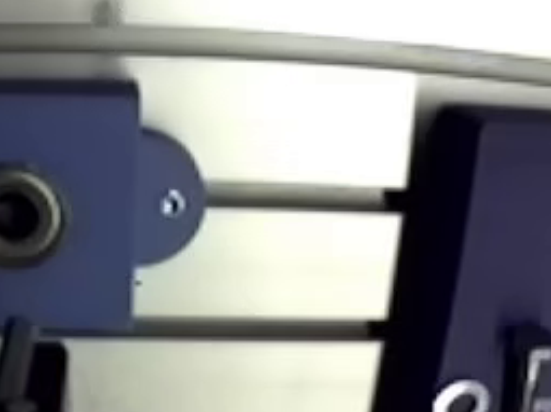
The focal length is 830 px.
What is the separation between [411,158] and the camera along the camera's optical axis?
28.2 centimetres

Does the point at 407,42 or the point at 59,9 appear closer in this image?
the point at 59,9

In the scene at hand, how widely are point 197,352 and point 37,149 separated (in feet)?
0.33

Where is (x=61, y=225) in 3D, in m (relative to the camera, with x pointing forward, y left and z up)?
(0.239, 0.063, -0.006)

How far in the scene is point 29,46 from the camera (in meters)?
0.25

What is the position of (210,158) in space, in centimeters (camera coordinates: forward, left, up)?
(26.7, 2.1, 1.5)

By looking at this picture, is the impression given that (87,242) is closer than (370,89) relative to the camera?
Yes

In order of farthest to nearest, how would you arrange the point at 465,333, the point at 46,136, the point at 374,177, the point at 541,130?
the point at 465,333 → the point at 374,177 → the point at 541,130 → the point at 46,136

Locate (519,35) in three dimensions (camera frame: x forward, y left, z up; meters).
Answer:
(0.271, -0.085, 0.058)

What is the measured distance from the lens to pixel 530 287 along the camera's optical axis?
0.984 feet

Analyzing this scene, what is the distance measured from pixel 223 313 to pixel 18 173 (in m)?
0.09

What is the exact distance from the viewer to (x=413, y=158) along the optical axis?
0.28 m

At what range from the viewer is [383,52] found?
0.894 feet

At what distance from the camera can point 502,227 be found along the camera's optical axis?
0.948 ft

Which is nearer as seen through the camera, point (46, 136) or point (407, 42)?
point (46, 136)

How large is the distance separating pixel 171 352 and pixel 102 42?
0.11m

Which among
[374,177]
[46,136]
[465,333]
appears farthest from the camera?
[465,333]

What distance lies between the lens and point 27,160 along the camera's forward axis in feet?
0.76

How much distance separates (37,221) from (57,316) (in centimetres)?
3.1

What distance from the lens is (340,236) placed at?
0.936 ft

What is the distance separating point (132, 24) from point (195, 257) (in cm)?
8.0

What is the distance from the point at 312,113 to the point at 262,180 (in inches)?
1.08

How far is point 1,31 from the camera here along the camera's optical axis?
245 mm
